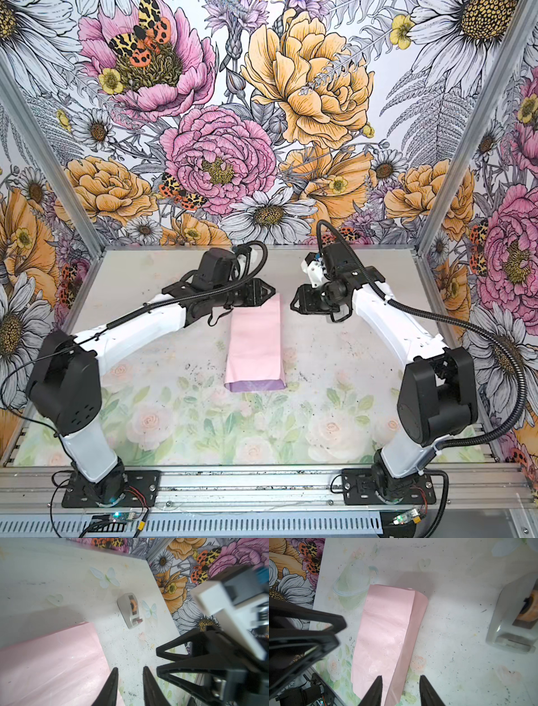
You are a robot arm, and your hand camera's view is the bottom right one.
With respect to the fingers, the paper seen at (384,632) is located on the left.
